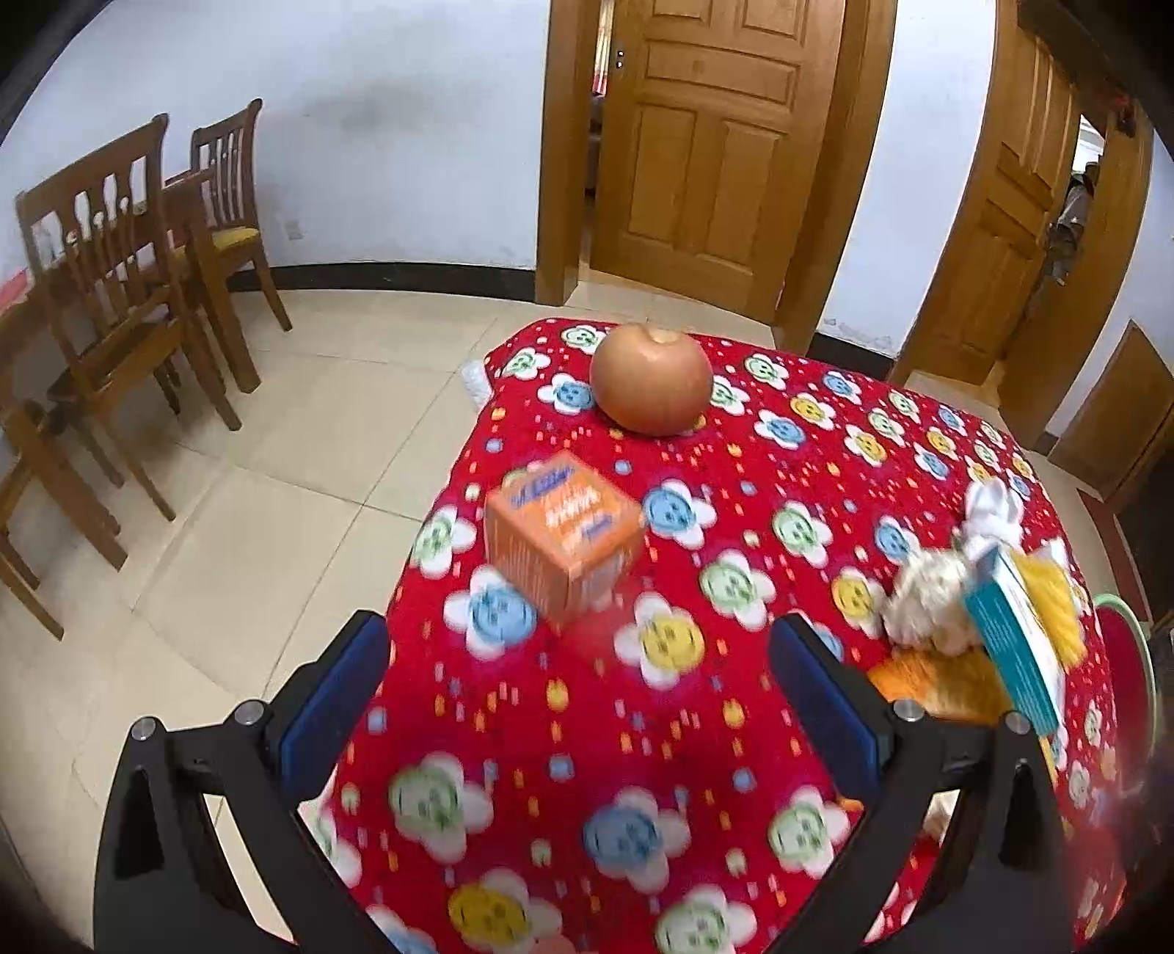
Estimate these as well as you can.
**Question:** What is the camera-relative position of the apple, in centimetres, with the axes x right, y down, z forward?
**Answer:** (3.9, -5.9, 24.3)

